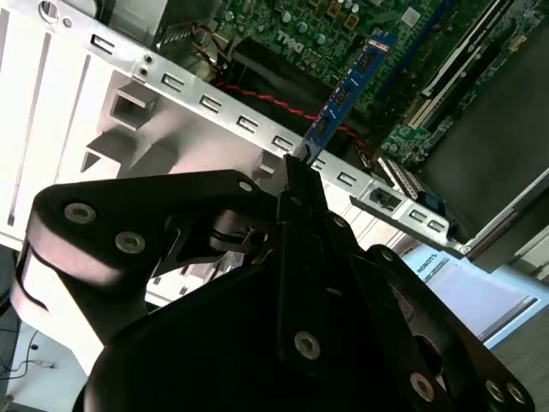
front-most of the surface at [305, 18], the surface at [238, 285]:
The surface at [238, 285].
the surface at [477, 239] distance from viewpoint:
22.6 cm.
the surface at [427, 310] depth (from camera):
10.4 cm.
camera-to-surface at [459, 82] distance:
31.7 cm.
measured distance the surface at [305, 18] to the surface at [294, 46]:
2.5 cm.
